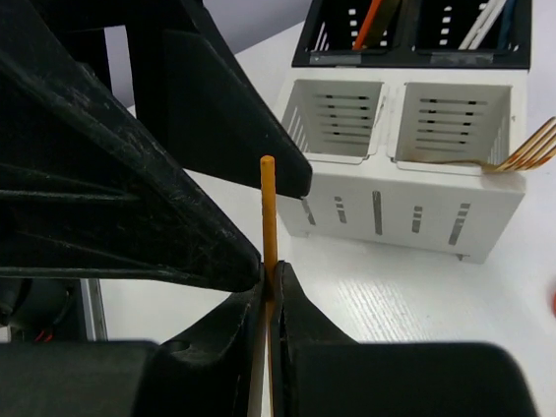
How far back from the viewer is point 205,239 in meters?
0.10

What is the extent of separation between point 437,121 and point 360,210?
0.10 metres

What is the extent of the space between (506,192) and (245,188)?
28.1cm

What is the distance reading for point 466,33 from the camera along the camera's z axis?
36.9 cm

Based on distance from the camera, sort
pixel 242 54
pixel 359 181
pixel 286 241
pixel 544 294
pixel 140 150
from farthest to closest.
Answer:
pixel 242 54 > pixel 286 241 > pixel 544 294 > pixel 359 181 > pixel 140 150

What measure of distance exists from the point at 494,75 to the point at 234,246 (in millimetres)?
275

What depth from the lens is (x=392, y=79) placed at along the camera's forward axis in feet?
1.00

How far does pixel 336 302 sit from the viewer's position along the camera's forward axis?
1.198 feet

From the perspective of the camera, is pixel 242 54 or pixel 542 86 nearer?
pixel 542 86

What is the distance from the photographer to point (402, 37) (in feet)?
1.06

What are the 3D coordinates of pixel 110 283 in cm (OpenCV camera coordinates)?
(-19.0, 8.6, 44.2)

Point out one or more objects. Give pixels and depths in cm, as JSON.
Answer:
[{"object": "stick", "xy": [268, 205], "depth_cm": 12.9}, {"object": "black caddy", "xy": [417, 28], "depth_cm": 32.6}, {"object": "gold fork", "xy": [525, 144], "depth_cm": 20.1}, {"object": "white caddy", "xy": [402, 195], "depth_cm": 27.8}]

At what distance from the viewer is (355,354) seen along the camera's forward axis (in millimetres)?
32

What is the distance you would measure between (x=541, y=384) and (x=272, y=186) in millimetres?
304

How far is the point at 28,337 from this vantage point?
42.5 cm

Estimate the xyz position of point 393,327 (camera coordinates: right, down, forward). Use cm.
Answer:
(10.3, 10.7, 34.1)

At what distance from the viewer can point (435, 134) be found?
0.34m

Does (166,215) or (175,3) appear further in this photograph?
(175,3)
